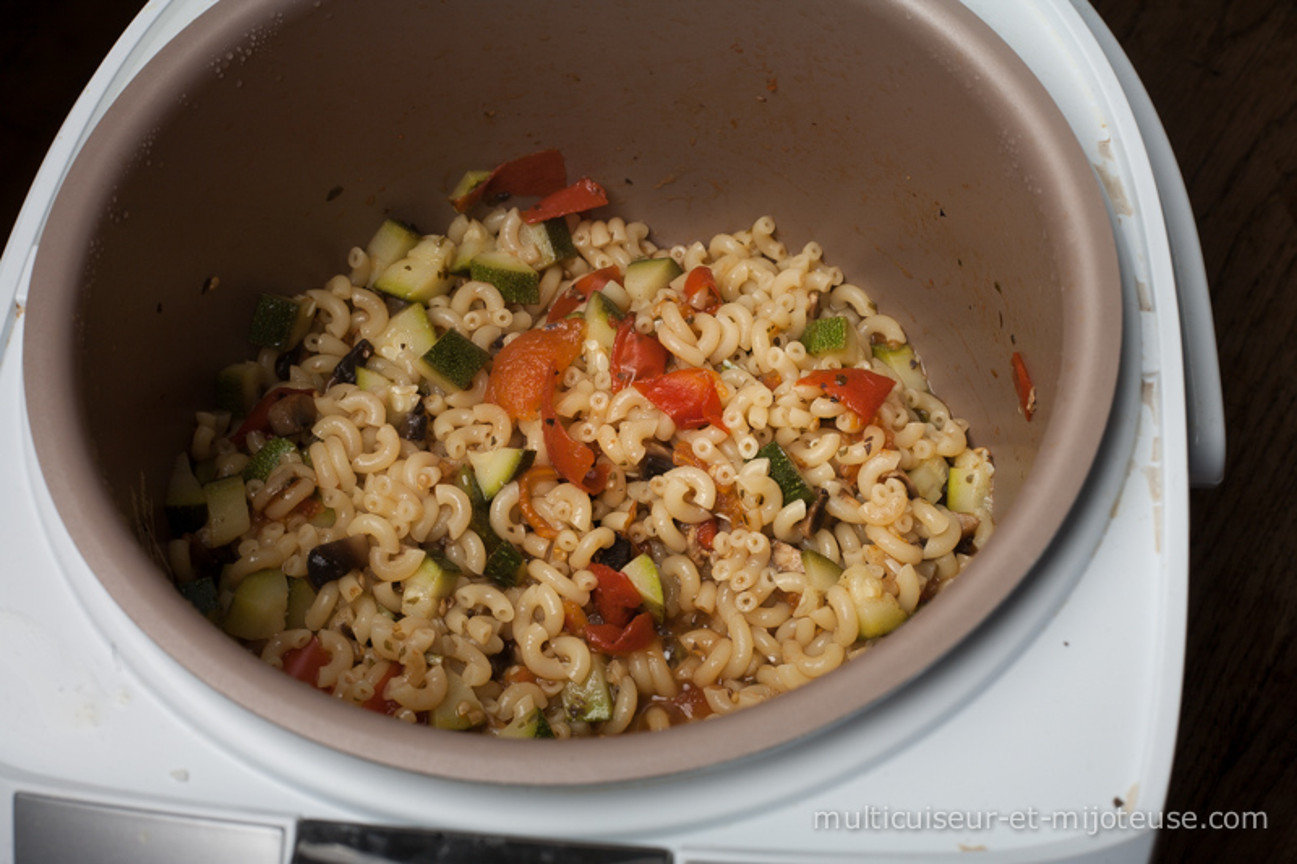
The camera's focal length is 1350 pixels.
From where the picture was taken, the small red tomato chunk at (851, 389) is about 0.303 meters away.
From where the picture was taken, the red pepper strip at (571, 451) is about 0.303 meters away.
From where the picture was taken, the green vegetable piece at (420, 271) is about 0.327 meters away.
